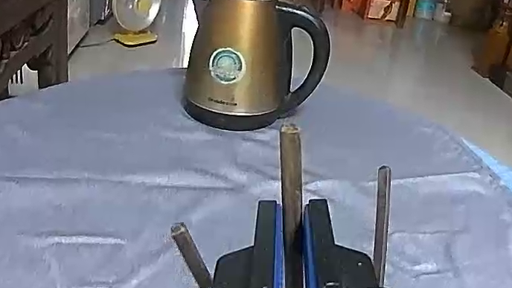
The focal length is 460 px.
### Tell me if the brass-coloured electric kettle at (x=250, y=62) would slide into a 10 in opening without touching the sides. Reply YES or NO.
YES

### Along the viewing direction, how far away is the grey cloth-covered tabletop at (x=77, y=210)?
roughly 18.0 in

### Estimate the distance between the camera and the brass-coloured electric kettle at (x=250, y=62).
roughly 26.0 in

